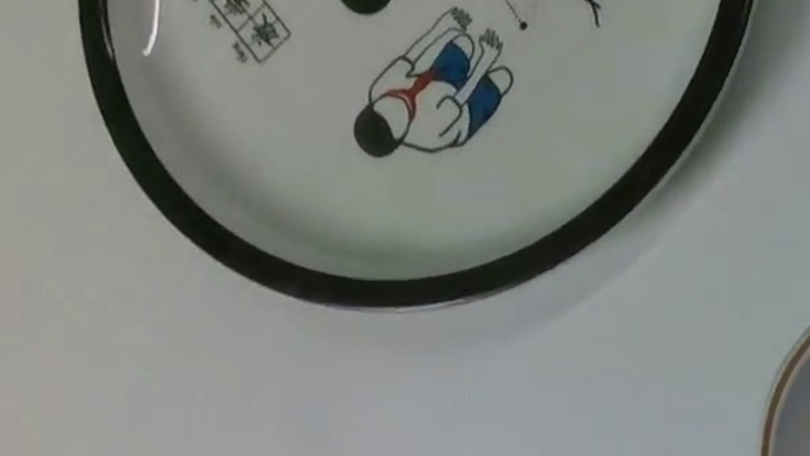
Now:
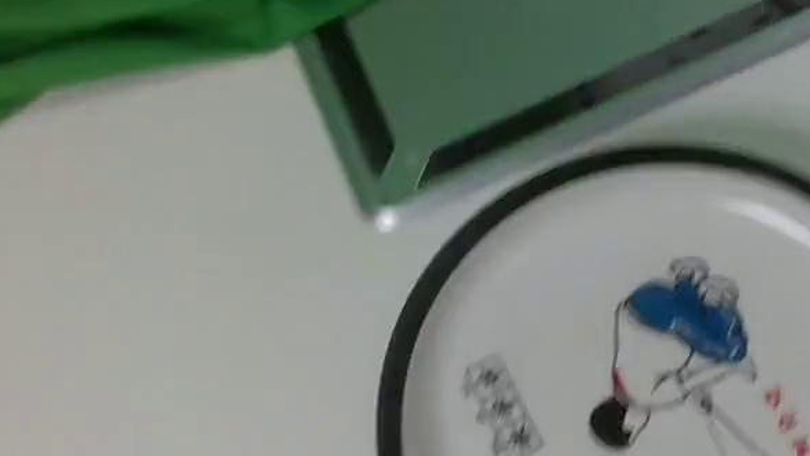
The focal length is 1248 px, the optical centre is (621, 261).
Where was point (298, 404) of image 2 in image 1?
[24, 71]
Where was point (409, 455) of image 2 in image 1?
[131, 78]
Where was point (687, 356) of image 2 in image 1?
out of view
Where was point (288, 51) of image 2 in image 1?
out of view
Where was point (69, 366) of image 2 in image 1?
out of view
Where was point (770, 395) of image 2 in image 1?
out of view
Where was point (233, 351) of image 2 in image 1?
out of view
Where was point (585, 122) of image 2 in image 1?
out of view
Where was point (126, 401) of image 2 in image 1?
out of view
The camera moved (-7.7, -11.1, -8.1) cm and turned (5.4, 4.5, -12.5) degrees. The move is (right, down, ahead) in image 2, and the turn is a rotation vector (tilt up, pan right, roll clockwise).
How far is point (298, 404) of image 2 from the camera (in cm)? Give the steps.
In image 1: (24, 71)
Lens distortion: small
Without the rotation = (24, 71) rotated by (-5.4, -4.5, 12.5) degrees = (-46, 46)
Parallax in y = 46 - 404 = -358 px
Pixels from centre = 46 - 261 = -215 px
Depth = (focal length * move down - pixels from centre * move ahead) / parallax = (1248 * (-11.1) - (-215) * (-8.1)) / (-358) = (-13852.8 - 1741.5) / (-358) = -15594.3 / (-358) = 43.6 cm
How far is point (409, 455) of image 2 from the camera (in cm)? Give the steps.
In image 1: (131, 78)
Lens distortion: small
Without the rotation = (131, 78) rotated by (-5.4, -4.5, 12.5) degrees = (63, 78)
Parallax in y = 78 - 455 = -377 px
Pixels from centre = 78 - 261 = -183 px
Depth = (focal length * move down - pixels from centre * move ahead) / parallax = (1248 * (-11.1) - (-183) * (-8.1)) / (-377) = (-13852.8 - 1482.3) / (-377) = -15335.1 / (-377) = 40.7 cm
